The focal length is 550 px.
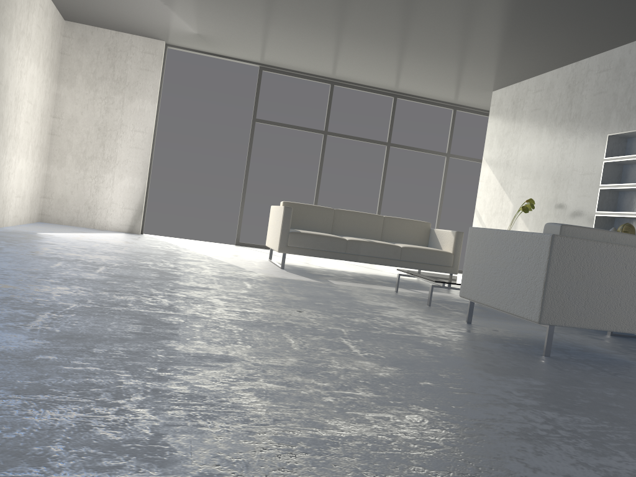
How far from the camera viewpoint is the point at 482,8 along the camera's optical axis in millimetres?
4726

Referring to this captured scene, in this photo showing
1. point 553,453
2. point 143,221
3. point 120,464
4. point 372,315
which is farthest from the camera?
point 143,221

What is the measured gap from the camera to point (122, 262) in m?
4.02

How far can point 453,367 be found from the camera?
2.17 meters

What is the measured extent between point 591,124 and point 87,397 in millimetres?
5385

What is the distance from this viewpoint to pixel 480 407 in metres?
1.70

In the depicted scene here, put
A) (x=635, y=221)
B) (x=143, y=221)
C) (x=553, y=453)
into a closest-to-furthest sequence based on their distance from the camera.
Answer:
(x=553, y=453)
(x=635, y=221)
(x=143, y=221)

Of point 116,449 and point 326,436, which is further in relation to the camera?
point 326,436

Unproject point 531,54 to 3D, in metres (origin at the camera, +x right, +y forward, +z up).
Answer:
(2.20, 5.69, 1.90)

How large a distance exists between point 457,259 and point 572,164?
59.0 inches

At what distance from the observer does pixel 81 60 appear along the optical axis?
683 cm

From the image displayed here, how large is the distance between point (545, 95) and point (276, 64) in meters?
3.43

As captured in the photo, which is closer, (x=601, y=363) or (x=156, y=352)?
(x=156, y=352)

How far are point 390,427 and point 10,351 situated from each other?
3.63ft

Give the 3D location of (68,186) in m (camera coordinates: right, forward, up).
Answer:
(-3.13, 6.89, 0.65)

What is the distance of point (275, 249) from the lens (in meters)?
5.31

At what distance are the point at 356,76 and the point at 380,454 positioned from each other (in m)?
6.75

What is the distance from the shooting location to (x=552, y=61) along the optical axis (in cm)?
578

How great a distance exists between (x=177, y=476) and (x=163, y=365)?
70 centimetres

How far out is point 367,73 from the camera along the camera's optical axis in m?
7.22

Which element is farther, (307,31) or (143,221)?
(143,221)

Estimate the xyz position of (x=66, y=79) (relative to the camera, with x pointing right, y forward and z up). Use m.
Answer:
(-3.11, 6.81, 1.97)

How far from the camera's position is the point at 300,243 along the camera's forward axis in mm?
5196
